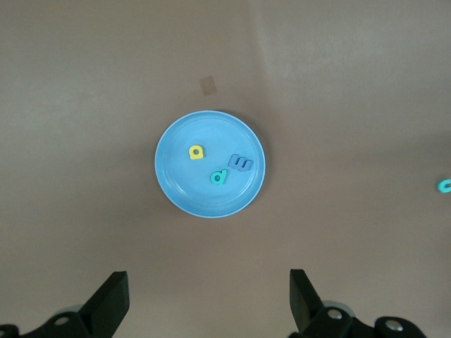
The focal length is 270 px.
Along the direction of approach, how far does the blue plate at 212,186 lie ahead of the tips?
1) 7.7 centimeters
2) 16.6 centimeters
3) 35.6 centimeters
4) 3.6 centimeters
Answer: 3
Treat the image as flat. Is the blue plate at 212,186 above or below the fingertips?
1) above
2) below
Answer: 1
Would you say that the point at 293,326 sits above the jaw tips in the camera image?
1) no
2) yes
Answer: 1
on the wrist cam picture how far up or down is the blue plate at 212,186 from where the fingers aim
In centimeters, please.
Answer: up by 0.4 centimeters
